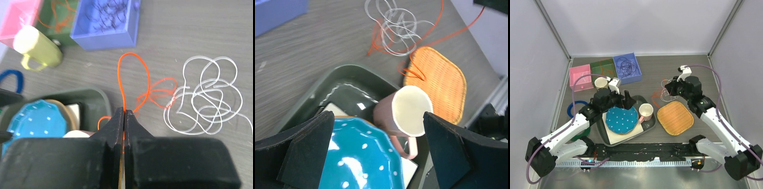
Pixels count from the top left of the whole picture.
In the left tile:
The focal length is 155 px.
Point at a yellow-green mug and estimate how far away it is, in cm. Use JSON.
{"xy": [37, 49], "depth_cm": 42.1}
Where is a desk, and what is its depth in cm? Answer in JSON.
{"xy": [197, 27], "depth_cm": 39.0}
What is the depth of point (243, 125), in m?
0.30
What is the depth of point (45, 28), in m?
0.56
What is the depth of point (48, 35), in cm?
47.1
